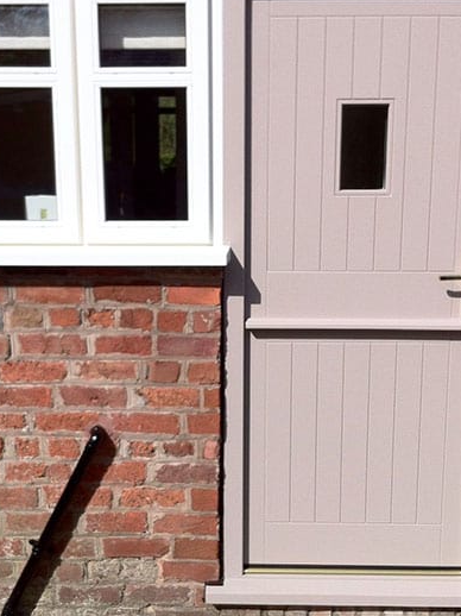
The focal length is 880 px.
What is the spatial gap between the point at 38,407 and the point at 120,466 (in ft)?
1.32

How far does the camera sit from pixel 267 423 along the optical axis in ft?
11.6

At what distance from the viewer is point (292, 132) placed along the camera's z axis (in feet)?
10.9

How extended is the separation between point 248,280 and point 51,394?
0.89m

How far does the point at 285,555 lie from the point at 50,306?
1408 millimetres

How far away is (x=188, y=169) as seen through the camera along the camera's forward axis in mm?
3316

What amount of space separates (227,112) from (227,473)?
141 centimetres

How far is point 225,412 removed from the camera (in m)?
3.47

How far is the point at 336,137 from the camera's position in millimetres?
3321

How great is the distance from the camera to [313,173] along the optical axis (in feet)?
11.0

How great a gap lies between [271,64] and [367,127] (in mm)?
432

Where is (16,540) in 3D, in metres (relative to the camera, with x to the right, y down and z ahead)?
(-0.87, 0.94, 3.54)

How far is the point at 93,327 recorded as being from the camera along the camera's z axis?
3.38 m

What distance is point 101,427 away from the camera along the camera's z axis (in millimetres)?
3442

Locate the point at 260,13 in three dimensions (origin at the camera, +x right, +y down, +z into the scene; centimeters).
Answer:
(11, -108, 324)

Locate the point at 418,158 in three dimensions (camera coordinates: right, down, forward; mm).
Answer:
(710, -562, 3328)

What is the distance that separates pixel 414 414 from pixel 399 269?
59 centimetres

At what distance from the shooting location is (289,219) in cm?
337
